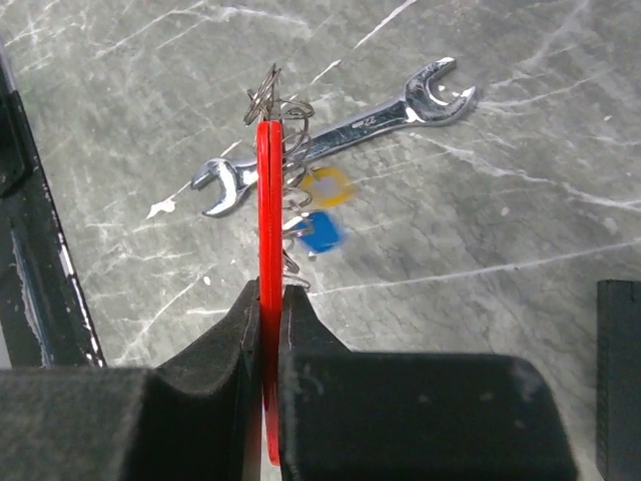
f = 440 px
depth reading for the surface at 175,155 - 38.0 cm
depth reading for the surface at 389,175 - 30.3 cm
depth reading for the surface at 191,43 - 38.9 cm
depth reading for the surface at 274,48 - 35.2 cm
depth reading for the surface at 591,24 - 26.6 cm
depth reading for the surface at 502,203 - 27.4 cm
the surface at 637,250 depth from viewpoint - 24.5 cm
